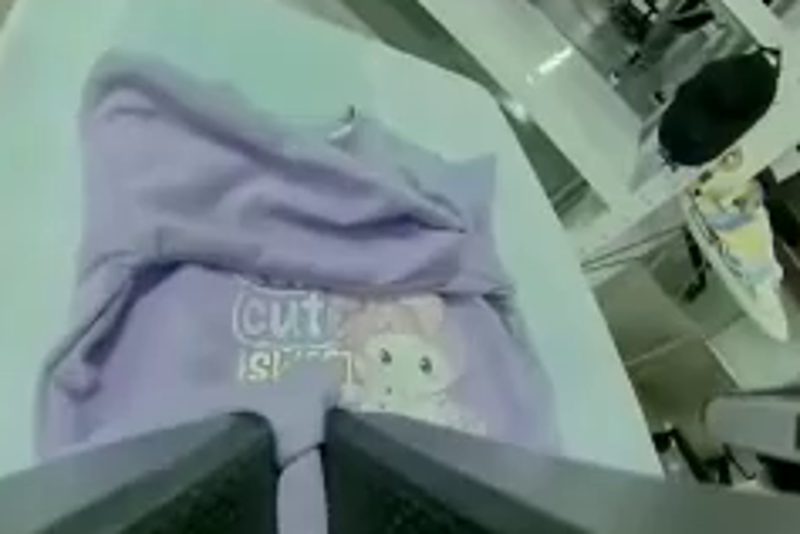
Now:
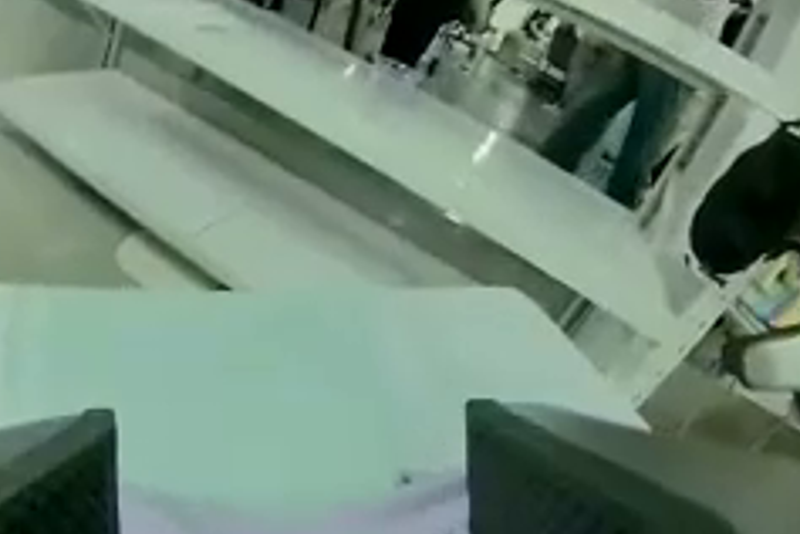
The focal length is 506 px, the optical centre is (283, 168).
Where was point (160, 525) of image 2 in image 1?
[199, 76]
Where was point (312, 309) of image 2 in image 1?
[321, 30]
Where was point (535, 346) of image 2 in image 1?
[476, 117]
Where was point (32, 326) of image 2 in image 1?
out of view
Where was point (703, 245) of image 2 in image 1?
[666, 132]
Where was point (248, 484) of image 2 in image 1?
[252, 82]
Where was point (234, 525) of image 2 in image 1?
[239, 92]
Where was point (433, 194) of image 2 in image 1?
[454, 30]
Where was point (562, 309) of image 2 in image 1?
[553, 190]
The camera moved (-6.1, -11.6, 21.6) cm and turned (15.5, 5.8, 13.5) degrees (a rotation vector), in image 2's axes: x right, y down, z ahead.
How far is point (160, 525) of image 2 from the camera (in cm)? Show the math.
Same point in image 1: (199, 76)
Lens distortion: too large to triangulate
Estimated depth ≈ 21.9 cm
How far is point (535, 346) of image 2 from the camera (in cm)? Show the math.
Same point in image 1: (476, 117)
Lens distortion: too large to triangulate
Estimated depth ≈ 45.9 cm
